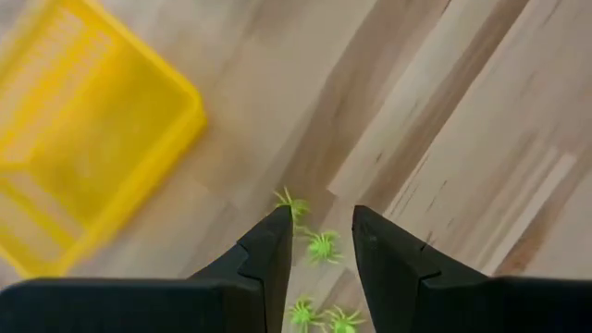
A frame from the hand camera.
As far as I can tell, the spot at pixel (554, 65) is 20 cm from the camera.
Along the optical axis, the spot at pixel (326, 247) is offset behind the spot at pixel (215, 275) by 16 cm.
Measured from the camera, the spot at pixel (78, 215) is 23 cm away.
The range from the camera to the spot at pixel (210, 47) is 22 cm.
